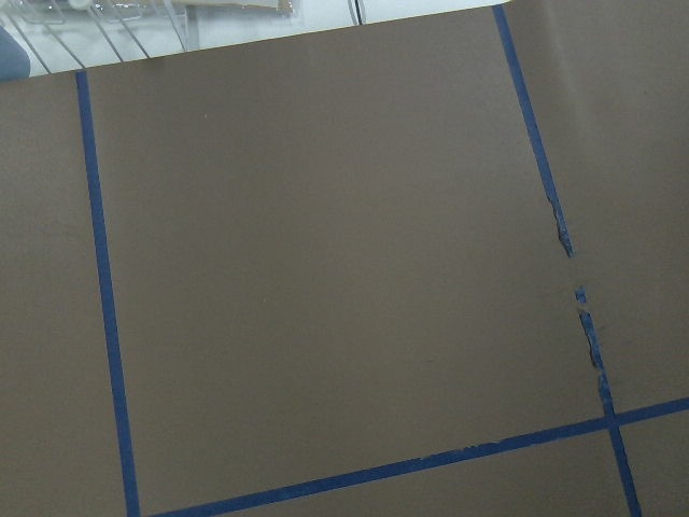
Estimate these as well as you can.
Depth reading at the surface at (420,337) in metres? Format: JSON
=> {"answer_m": 0.432}
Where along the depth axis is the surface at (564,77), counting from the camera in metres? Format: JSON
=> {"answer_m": 0.481}
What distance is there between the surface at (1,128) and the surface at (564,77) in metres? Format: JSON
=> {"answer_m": 0.525}
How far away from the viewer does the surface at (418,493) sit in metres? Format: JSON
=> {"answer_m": 0.410}
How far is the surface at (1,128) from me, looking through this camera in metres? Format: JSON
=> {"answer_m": 0.449}
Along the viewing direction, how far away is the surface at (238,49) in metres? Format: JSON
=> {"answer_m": 0.473}
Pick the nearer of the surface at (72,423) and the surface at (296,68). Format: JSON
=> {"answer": "surface at (72,423)"}
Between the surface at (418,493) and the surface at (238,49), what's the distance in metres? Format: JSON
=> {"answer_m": 0.427}
